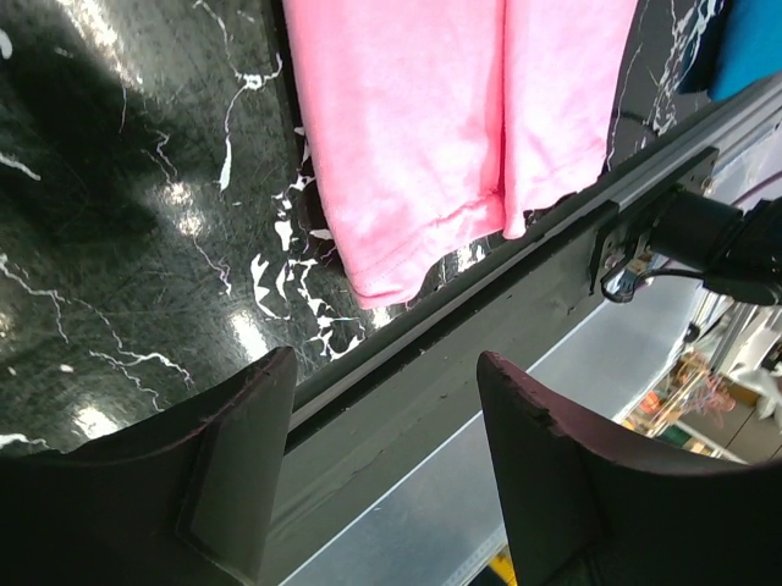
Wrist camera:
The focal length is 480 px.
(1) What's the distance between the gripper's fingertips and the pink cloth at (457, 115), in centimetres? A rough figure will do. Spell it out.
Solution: thirteen centimetres
